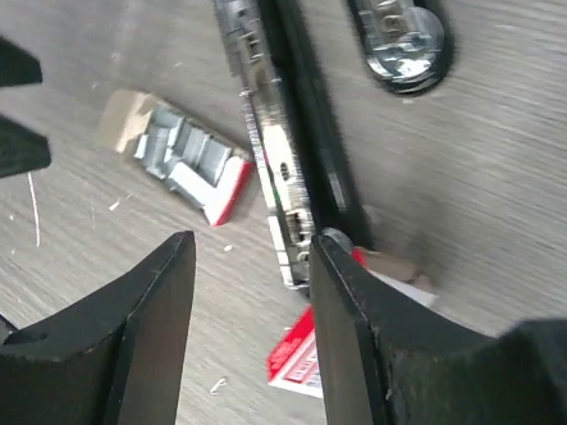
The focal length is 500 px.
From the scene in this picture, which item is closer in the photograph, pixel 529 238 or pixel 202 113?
pixel 529 238

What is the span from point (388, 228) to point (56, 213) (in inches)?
8.14

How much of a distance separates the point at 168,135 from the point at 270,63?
0.077 meters

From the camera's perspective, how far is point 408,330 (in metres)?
0.080

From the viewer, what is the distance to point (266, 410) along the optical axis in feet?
0.843

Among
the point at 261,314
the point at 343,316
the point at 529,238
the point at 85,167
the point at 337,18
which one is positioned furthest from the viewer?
the point at 85,167

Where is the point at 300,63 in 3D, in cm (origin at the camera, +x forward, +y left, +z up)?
(22.1, -0.7, 6.6)

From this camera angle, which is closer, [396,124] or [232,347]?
[396,124]

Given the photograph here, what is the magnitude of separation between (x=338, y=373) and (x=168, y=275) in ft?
0.133

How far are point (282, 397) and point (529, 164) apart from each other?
0.155m

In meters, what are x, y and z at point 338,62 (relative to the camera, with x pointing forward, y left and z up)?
(0.224, -0.025, 0.068)

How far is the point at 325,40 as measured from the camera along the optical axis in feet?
0.738

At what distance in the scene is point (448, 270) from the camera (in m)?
0.213

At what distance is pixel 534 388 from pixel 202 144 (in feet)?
0.740

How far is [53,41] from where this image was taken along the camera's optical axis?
0.976 ft

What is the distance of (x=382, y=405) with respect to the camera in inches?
2.51

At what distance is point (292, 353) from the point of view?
8.16 inches

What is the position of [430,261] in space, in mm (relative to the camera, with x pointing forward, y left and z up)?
(216, -62, -20)

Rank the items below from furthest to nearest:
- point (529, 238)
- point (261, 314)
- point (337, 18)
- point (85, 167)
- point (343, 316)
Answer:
point (85, 167) → point (261, 314) → point (337, 18) → point (529, 238) → point (343, 316)

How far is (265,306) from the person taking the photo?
252 mm

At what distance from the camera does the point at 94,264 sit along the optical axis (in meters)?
0.299

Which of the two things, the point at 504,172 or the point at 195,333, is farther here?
the point at 195,333

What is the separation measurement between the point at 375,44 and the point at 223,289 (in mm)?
141
